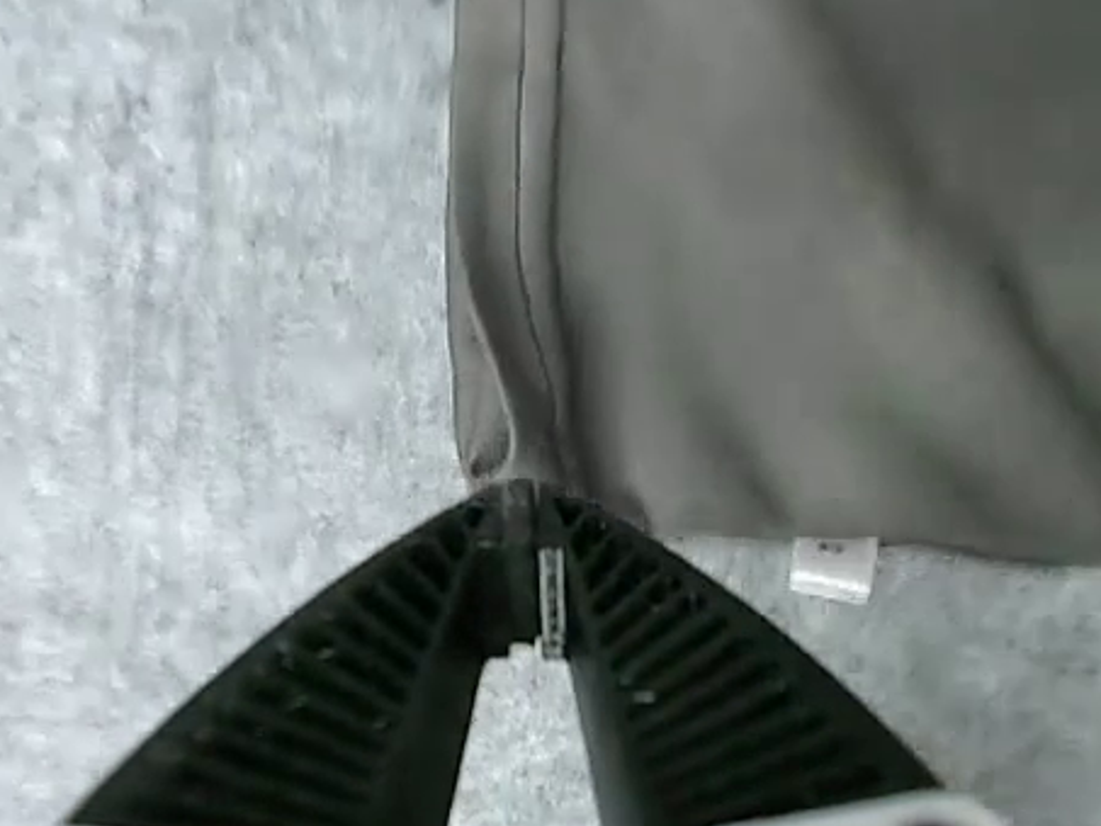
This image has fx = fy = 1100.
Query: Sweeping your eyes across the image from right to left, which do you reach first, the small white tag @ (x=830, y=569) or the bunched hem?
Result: the small white tag
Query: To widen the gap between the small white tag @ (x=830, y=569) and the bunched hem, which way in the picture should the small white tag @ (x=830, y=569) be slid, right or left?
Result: right
